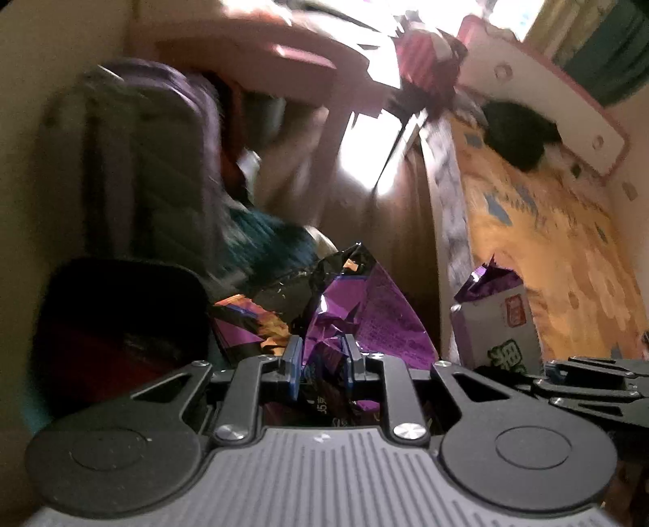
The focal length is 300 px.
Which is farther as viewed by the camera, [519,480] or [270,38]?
[270,38]

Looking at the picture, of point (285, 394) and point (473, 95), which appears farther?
point (473, 95)

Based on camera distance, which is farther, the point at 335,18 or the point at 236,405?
the point at 335,18

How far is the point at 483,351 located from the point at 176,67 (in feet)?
2.230

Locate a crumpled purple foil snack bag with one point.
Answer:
[353,316]

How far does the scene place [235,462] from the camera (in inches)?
2.02

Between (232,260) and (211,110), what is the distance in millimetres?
333

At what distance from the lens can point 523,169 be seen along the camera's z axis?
1153mm

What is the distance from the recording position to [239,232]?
2.219 feet

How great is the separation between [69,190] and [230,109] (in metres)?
0.339

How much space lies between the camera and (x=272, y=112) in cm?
92.4

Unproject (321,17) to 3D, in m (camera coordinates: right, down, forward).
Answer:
(0.010, -0.693, 0.627)

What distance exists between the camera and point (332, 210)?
128.1cm

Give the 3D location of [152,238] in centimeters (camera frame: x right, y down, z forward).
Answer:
(-26.3, -5.2, 44.0)

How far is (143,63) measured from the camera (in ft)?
0.975

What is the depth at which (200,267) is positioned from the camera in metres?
0.494

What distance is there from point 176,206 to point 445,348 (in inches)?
31.47

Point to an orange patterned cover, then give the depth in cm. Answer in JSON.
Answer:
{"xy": [547, 243], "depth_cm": 92.3}

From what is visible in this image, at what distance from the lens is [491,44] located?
104.9 centimetres
